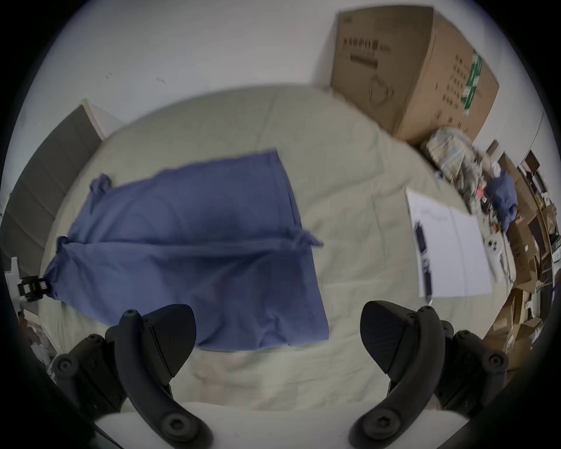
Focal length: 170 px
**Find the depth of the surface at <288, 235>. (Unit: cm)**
21 cm

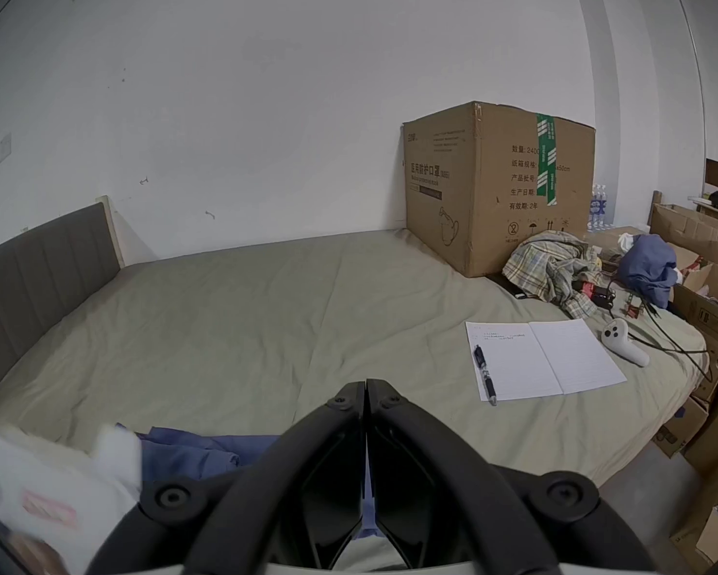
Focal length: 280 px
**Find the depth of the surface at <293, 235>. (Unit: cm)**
124 cm

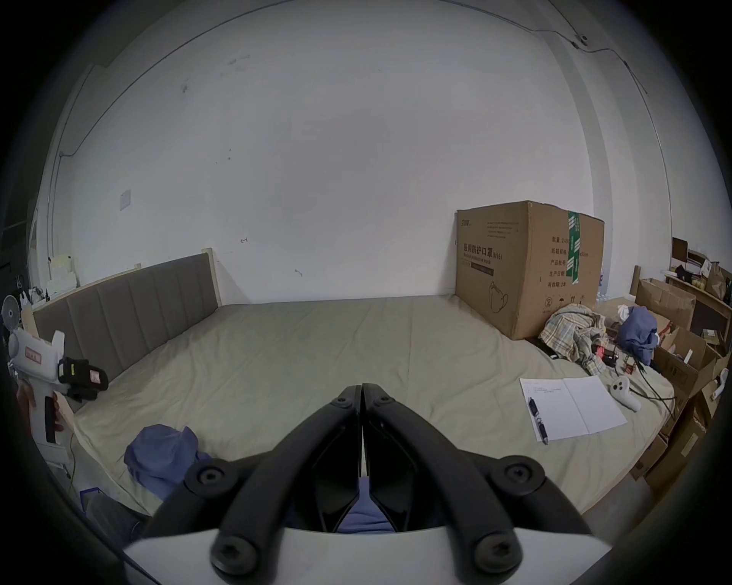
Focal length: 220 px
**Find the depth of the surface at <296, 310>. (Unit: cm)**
107 cm

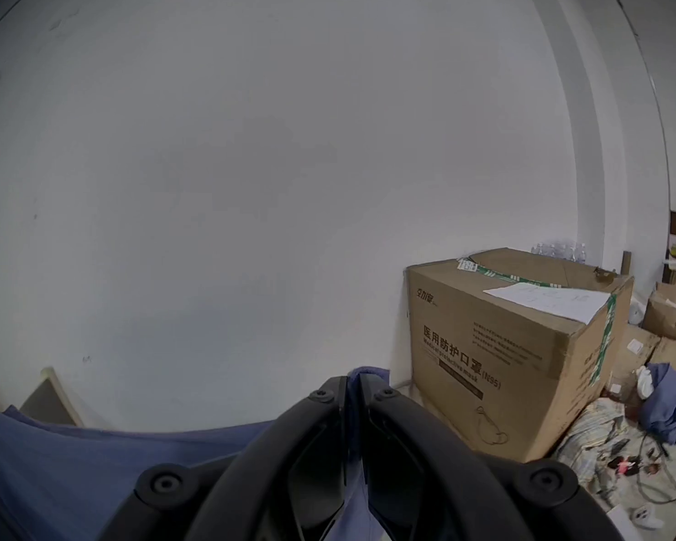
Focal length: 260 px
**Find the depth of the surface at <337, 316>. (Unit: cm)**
87 cm

